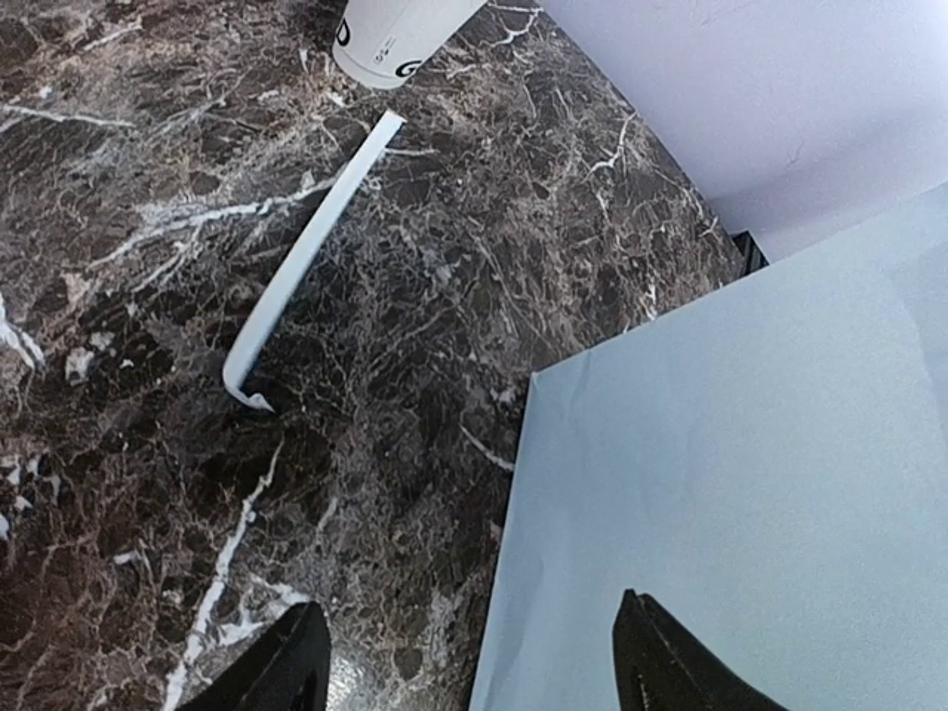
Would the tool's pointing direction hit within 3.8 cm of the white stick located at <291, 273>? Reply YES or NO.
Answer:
NO
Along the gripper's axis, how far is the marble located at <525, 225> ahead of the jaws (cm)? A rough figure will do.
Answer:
Roughly 30 cm.
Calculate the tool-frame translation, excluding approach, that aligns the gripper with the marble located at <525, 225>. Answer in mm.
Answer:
To center the marble located at <525, 225> on the tool axis, the gripper moves 41 mm to the right and 30 mm up.
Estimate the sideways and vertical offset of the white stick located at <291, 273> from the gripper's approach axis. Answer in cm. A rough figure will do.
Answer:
The gripper should go 9 cm to the left and 3 cm up.
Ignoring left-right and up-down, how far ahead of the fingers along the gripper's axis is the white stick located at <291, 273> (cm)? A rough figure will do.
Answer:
Something like 17 cm.
